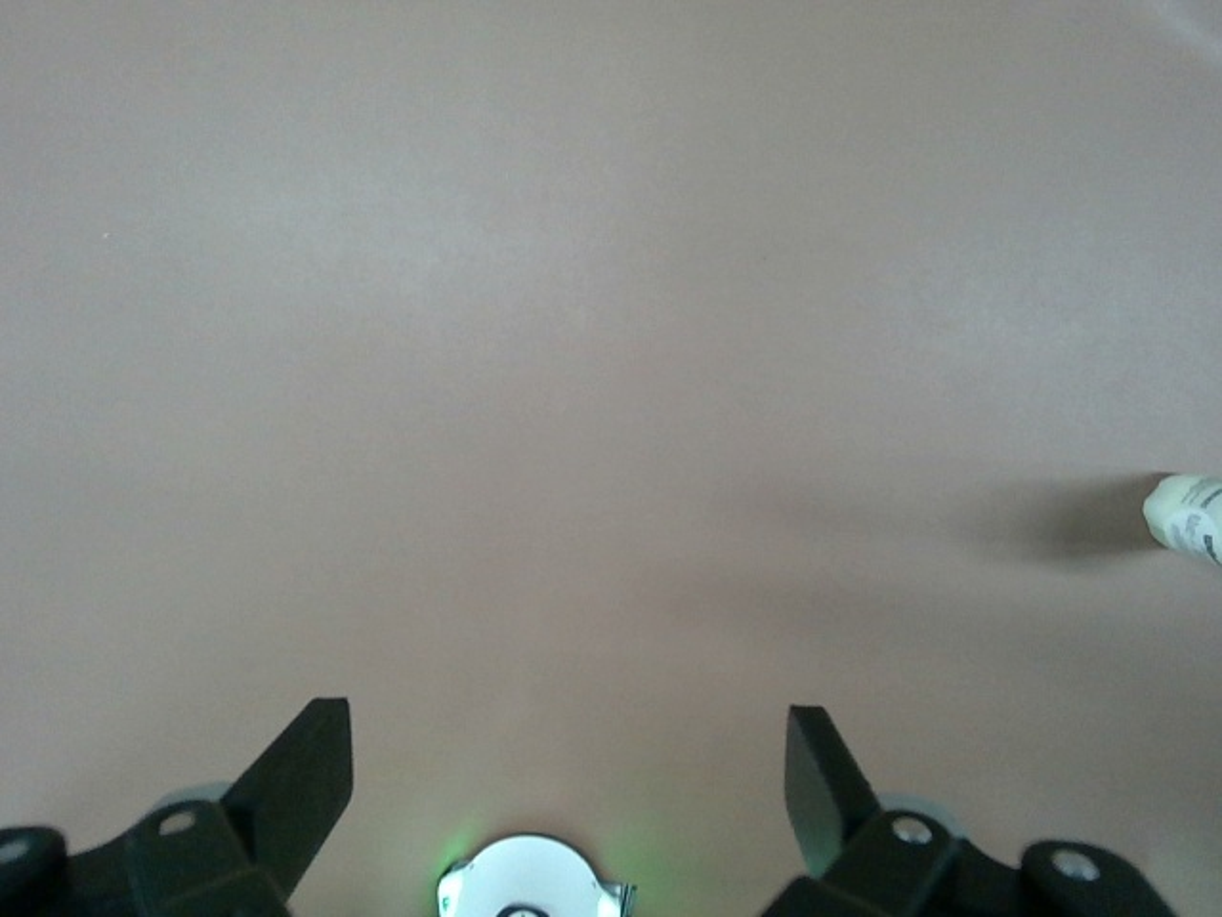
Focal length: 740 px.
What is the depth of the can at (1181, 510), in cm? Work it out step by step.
Actual size ≈ 7.2 cm
Edge pixels: (1181, 474), (1181, 553)
Size in pixels = 553 - 474 = 79 px
Distance = focal length × actual size / size in pixels = 740 × 7.2 / 79 = 67.4 cm
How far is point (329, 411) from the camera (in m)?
0.696
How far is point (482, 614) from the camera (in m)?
0.726
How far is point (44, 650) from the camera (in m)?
0.737
